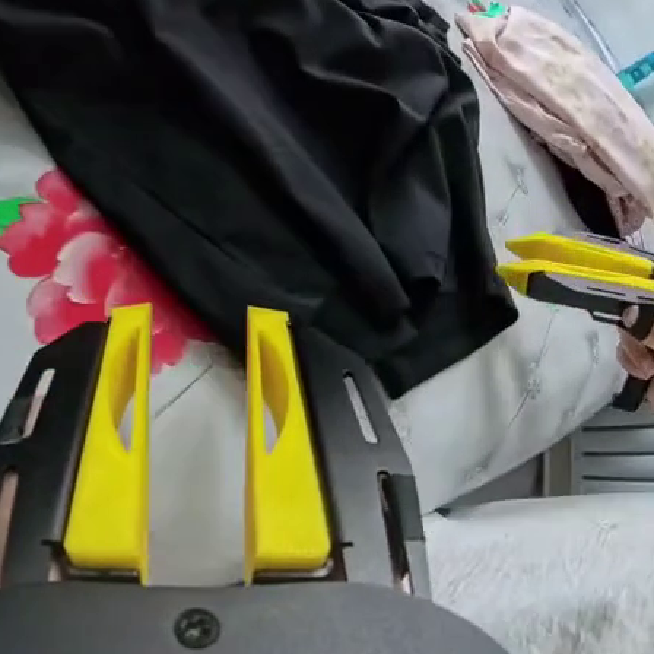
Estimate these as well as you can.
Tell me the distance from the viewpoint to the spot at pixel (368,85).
Close to 10.5 in.

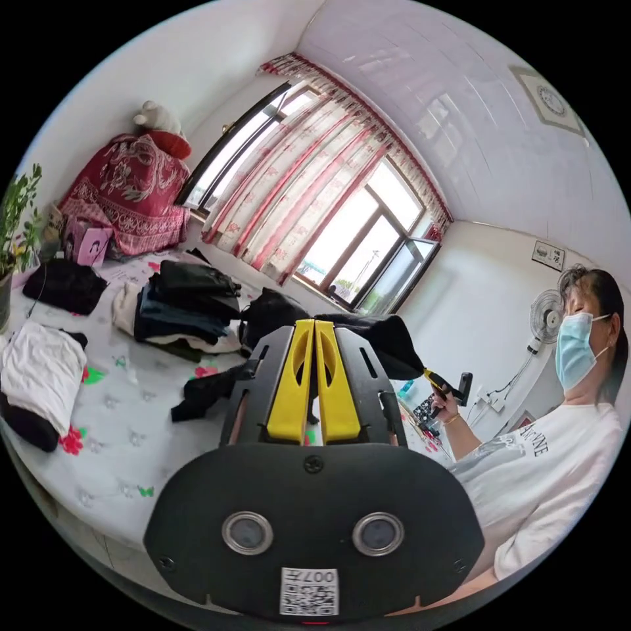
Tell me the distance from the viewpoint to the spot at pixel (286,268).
Close to 74.6 in.

